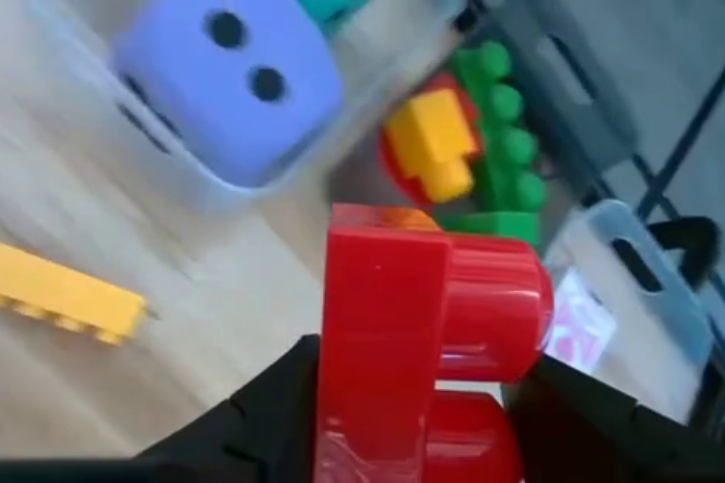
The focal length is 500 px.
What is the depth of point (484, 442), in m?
0.089
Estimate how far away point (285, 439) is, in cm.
6.9
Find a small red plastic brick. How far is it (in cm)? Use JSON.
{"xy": [414, 379], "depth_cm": 7.9}
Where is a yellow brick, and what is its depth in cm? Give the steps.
Location: (53, 291)
Edges: (47, 320), (65, 267)
Apparent size = sqrt((65 - 47)^2 + (320 - 267)^2) = 56 px
Real size: about 2.5 cm
Depth = focal length * real size / apparent size = 500 * 2.5 / 56 = 22.3 cm
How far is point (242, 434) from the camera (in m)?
0.064
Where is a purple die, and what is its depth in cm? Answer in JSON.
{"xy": [231, 80], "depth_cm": 20.6}
